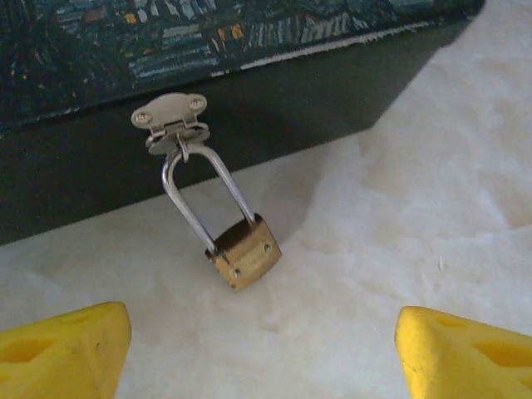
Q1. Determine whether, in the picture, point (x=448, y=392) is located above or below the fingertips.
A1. Below

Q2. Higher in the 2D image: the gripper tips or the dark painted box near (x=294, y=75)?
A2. The dark painted box near (x=294, y=75)

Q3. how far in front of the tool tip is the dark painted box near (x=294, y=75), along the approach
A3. 1.8 inches

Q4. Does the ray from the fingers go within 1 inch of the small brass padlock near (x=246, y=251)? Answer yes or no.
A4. Yes

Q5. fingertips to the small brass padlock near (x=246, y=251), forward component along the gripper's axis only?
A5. 2.0 inches

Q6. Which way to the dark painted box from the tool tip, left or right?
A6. Right

